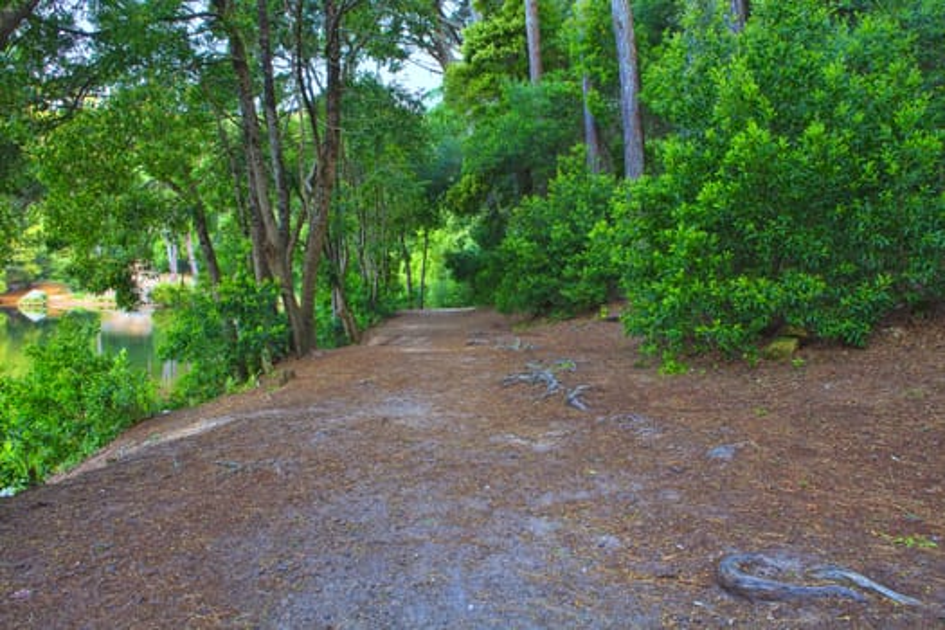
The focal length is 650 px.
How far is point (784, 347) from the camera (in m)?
6.051
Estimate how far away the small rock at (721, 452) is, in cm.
409.0
